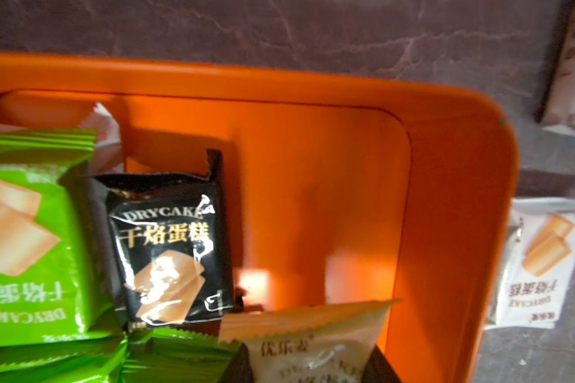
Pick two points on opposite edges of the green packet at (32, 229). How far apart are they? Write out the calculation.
Real span ≈ 7.1 cm
Endpoints: (30, 130), (36, 343)
Apparent span = √((36 - 30)² + (343 - 130)²) = 213 px
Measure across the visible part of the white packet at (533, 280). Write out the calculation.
Real span ≈ 7.2 cm
Endpoints: (524, 326), (552, 197)
Apparent span = √((552 - 524)² + (326 - 197)²) = 132 px
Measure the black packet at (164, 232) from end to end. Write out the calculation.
Real span ≈ 6.3 cm
Endpoints: (155, 173), (178, 325)
Apparent span = √((178 - 155)² + (325 - 173)²) = 154 px
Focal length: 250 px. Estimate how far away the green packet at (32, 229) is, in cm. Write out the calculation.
Depth = focal length · real span / apparent span = 250 · 7.1 / 213 = 8.3 cm
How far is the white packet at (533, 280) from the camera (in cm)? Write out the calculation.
Depth = focal length · real span / apparent span = 250 · 7.2 / 132 = 13.6 cm
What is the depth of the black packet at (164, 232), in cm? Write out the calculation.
Depth = focal length · real span / apparent span = 250 · 6.3 / 154 = 10.2 cm
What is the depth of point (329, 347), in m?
0.078
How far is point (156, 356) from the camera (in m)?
0.116
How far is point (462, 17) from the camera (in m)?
0.109
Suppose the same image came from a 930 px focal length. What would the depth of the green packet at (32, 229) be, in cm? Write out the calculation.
Depth = focal length · real span / apparent span = 930 · 7.1 / 213 = 31.0 cm
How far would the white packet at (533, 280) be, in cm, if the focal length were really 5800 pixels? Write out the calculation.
Depth = focal length · real span / apparent span = 5800 · 7.2 / 132 = 316.4 cm
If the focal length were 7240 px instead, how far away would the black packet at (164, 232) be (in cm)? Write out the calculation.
Depth = focal length · real span / apparent span = 7240 · 6.3 / 154 = 296.2 cm
